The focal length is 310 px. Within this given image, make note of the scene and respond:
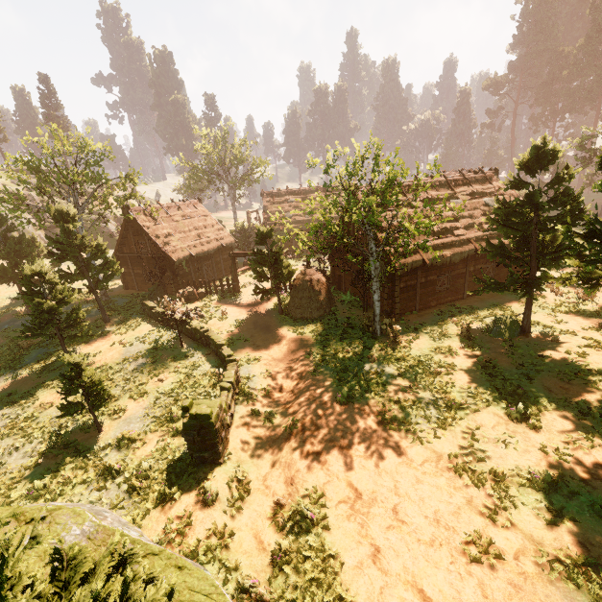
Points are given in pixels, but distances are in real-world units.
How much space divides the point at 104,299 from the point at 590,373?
3391cm

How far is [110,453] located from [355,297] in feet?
53.7

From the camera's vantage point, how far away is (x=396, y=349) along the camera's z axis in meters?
16.2

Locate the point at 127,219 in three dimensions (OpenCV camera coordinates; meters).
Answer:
(-15.50, -7.28, 27.30)

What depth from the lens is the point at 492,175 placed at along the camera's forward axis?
23237 millimetres

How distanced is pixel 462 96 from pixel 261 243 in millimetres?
87915

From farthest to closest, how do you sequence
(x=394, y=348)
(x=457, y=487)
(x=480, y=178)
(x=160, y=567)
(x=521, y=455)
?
(x=480, y=178), (x=394, y=348), (x=521, y=455), (x=457, y=487), (x=160, y=567)

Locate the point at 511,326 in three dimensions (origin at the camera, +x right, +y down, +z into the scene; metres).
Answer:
(10.69, 1.32, 15.70)

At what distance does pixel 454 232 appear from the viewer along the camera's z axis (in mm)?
19615

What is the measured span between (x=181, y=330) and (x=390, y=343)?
13.2 m

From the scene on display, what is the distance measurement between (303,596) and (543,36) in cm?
9014

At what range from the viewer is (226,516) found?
894cm

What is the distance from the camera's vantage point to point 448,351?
15.2 meters

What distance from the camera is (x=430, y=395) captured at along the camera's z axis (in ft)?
41.5

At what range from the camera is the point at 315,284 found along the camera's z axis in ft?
68.1

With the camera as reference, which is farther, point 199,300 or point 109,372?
point 199,300

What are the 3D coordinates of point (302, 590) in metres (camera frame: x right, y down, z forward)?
(0.04, 6.54, 6.92)

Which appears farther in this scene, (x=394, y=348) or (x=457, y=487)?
(x=394, y=348)

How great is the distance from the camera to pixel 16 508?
6.91 ft

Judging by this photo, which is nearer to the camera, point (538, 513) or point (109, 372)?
point (538, 513)

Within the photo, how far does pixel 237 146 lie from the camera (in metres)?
40.6

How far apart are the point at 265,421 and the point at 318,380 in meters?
3.19

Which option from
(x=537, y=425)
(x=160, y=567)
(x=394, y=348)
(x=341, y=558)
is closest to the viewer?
(x=160, y=567)
